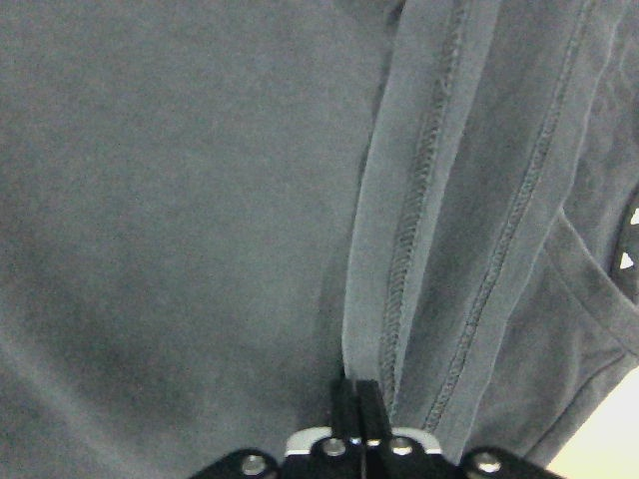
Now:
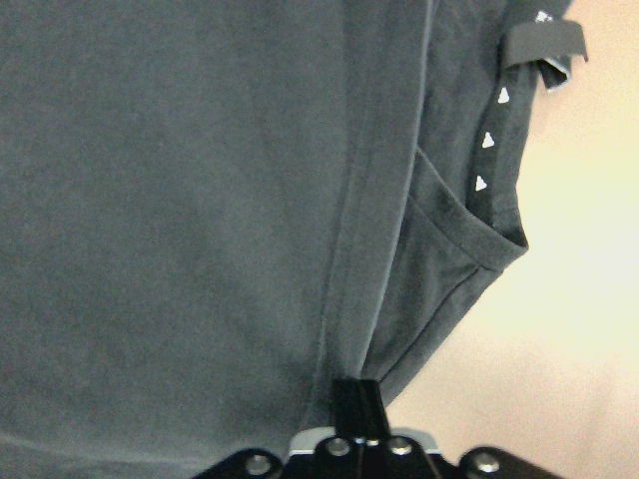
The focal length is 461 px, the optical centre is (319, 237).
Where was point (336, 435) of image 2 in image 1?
on the gripper
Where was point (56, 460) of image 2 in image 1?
out of view
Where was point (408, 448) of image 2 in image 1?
on the gripper
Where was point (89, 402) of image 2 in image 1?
out of view
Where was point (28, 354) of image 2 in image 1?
out of view
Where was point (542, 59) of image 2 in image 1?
out of view
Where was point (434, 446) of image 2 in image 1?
on the gripper
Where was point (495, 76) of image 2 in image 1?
out of view
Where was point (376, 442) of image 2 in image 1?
on the gripper
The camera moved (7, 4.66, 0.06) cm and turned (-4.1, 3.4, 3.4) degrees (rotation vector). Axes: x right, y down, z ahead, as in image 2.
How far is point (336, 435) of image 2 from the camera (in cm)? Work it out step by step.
Match in image 1: it moves with the camera, so can't triangulate
Estimated depth ≈ 11.1 cm
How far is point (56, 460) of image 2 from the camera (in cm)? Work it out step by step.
Match in image 1: out of view, so can't triangulate
Estimated depth ≈ 16.5 cm
